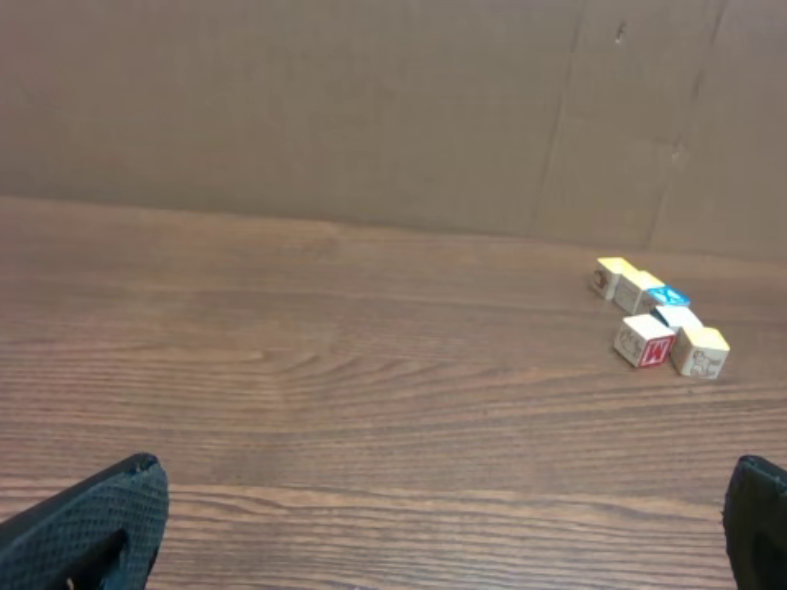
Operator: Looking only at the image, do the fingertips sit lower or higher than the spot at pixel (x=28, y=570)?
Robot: Higher
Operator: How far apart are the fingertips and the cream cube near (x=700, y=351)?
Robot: Roughly 37.9 cm
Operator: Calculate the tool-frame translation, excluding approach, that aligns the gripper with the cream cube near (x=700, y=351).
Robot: Right: 20.5 cm, down: 14.8 cm
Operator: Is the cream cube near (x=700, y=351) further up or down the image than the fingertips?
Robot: Up
